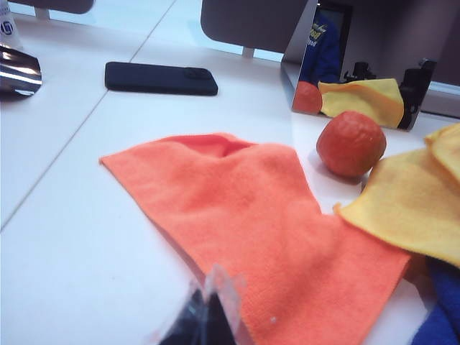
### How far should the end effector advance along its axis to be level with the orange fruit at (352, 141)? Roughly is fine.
0.25 m.

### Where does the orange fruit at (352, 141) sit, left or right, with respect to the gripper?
Right.

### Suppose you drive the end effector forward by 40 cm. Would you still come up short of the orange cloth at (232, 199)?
No.

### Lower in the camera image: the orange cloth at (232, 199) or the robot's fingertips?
The robot's fingertips.

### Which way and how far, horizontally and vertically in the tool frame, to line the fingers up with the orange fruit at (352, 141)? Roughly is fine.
0.13 m right, 0.06 m down.

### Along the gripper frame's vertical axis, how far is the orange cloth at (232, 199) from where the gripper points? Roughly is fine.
0.07 m down.

